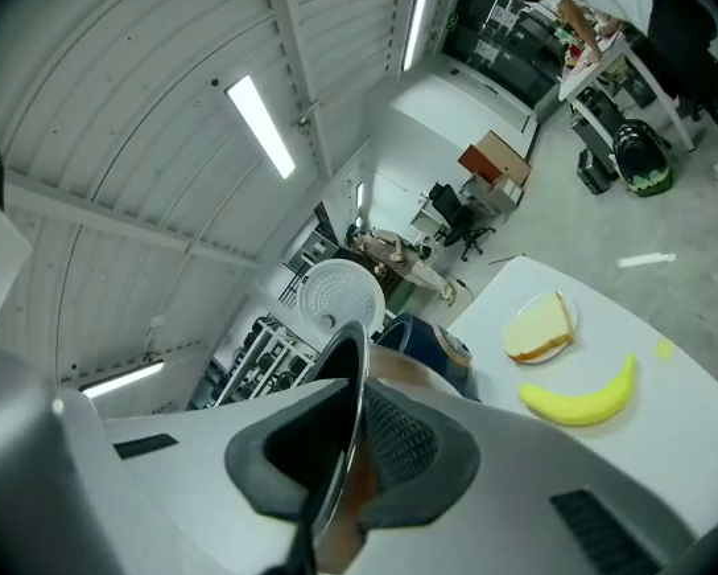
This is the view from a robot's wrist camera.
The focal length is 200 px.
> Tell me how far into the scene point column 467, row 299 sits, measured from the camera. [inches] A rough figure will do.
83 in
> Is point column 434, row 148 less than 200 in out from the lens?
yes
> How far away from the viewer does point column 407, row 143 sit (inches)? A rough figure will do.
115 in
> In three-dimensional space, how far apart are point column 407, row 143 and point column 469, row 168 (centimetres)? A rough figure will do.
115 cm
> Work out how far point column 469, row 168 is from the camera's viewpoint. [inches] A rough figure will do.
99 in
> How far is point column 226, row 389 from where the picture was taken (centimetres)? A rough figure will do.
278 cm
